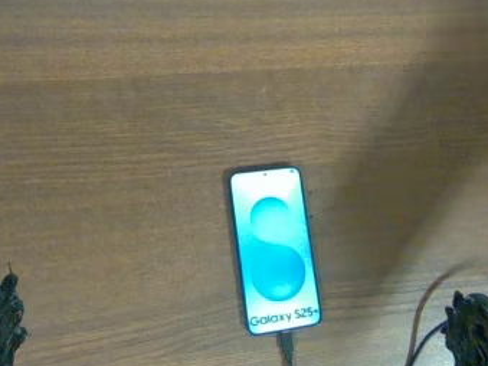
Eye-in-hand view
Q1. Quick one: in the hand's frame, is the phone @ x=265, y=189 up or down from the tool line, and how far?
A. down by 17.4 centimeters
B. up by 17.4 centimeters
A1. A

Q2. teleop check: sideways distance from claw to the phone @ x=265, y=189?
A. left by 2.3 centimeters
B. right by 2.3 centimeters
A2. B

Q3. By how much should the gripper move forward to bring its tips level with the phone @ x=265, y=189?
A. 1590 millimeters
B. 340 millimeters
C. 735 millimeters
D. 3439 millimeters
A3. B

